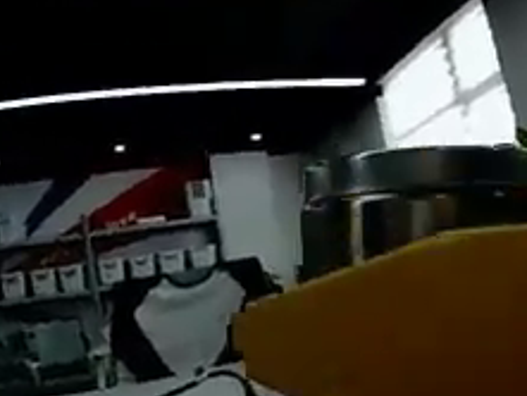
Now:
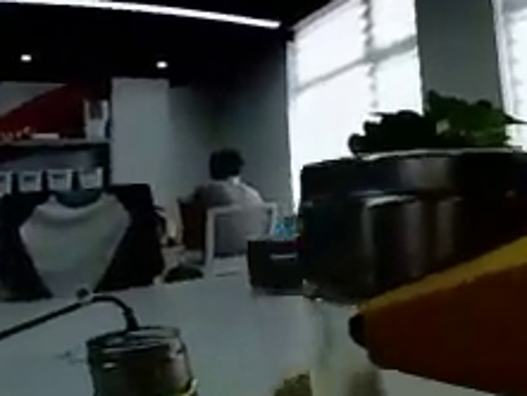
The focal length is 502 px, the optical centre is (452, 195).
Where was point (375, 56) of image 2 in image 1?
[464, 97]
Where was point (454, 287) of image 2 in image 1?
moved
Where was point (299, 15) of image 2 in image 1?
[383, 69]
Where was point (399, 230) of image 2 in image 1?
moved
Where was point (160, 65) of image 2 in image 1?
[255, 137]
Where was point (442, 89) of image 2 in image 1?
out of view
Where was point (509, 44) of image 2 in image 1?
out of view
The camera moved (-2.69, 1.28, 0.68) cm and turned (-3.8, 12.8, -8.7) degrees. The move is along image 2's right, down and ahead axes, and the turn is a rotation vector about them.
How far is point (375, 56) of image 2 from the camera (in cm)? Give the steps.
In image 1: (464, 97)
Lens distortion: too large to triangulate
Depth ~ 359.7 cm
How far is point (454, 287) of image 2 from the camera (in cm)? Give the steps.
In image 1: it moved, so can't triangulate
Depth ~ 6.4 cm
